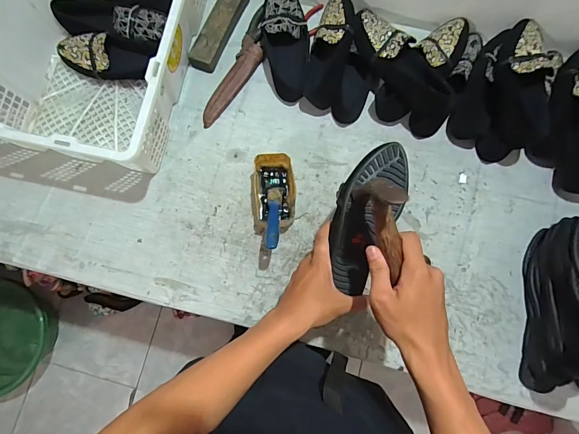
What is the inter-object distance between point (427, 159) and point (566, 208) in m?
0.26

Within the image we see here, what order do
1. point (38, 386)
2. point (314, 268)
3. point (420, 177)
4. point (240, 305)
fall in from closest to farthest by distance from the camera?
point (314, 268), point (240, 305), point (420, 177), point (38, 386)

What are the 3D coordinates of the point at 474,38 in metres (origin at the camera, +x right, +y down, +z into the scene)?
(0.367, -0.355, 0.702)

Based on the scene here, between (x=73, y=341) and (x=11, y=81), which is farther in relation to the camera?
(x=73, y=341)

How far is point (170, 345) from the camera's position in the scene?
1296mm

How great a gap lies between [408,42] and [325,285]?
486 millimetres

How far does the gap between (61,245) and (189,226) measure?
242 millimetres

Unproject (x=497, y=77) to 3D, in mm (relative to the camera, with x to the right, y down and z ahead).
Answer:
(377, -255, 643)

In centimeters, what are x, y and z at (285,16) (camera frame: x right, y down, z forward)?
(-0.8, -39.0, 67.0)

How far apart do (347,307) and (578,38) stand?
2.209 feet

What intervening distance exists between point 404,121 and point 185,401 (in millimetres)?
614

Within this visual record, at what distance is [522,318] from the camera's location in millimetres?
634

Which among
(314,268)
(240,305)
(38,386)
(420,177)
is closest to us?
(314,268)

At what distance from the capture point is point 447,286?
2.121 ft

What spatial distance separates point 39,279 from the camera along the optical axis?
3.663ft

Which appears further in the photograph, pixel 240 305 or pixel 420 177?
pixel 420 177

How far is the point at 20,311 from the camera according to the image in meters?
1.37

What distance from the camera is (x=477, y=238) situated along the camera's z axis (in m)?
0.66

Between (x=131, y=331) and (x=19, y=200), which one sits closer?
(x=19, y=200)

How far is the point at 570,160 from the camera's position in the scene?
65.6cm

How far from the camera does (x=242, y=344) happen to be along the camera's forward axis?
385 millimetres

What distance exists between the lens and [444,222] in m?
0.67

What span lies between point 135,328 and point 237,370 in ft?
3.66
